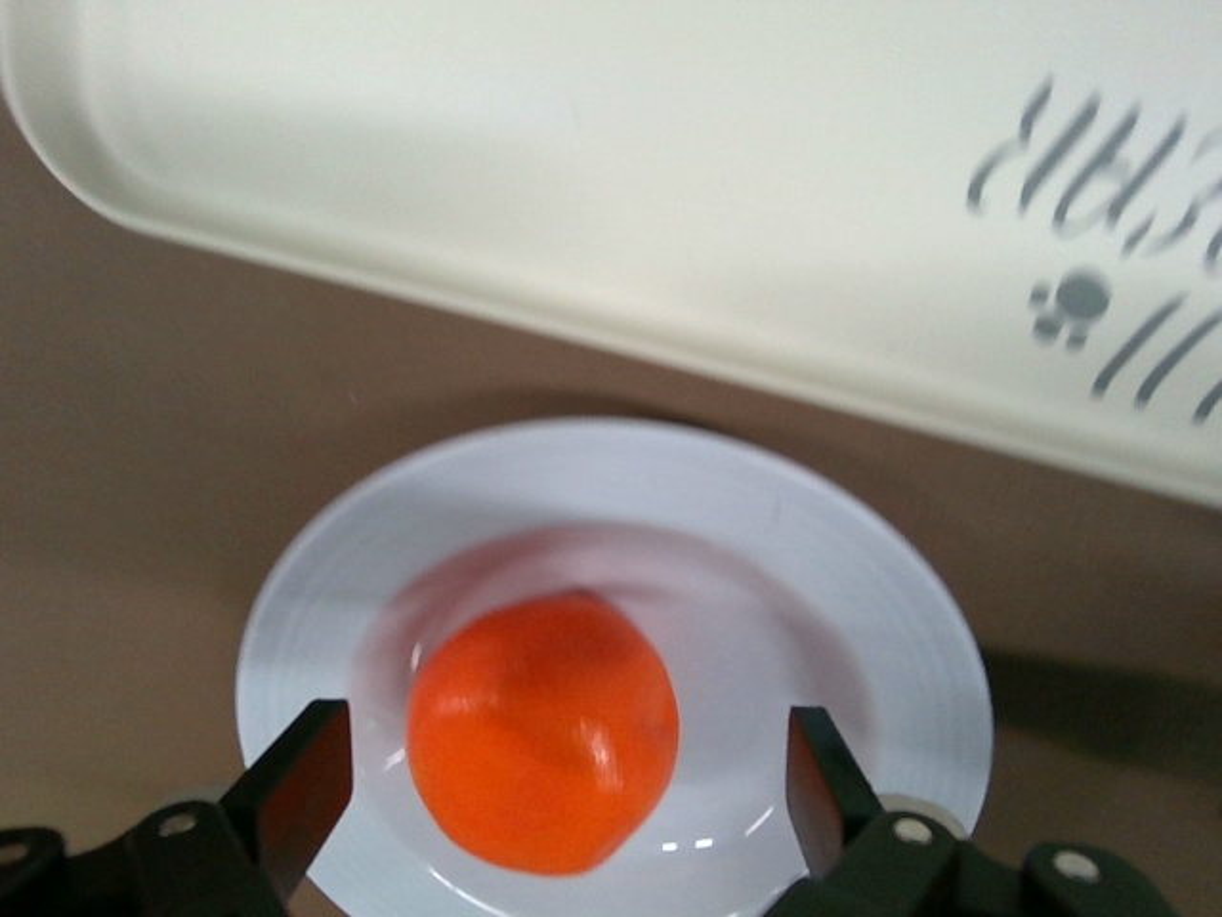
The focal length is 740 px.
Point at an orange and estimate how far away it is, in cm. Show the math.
Position in the image: (545, 711)
Edge pixels: (445, 831), (642, 634)
Apparent size = √((642 − 445)² + (831 − 634)²) = 279 px
Actual size ≈ 7.8 cm
Depth = focal length × actual size / apparent size = 740 × 7.8 / 279 = 20.7 cm
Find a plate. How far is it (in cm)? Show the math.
Position in the image: (778, 597)
Edge pixels: (239, 667), (982, 667)
Apparent size = 982 − 239 = 743 px
Actual size ≈ 21.4 cm
Depth = focal length × actual size / apparent size = 740 × 21.4 / 743 = 21.3 cm
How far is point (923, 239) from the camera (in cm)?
18.5
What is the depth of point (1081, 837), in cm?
25.6
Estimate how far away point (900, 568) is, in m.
0.198
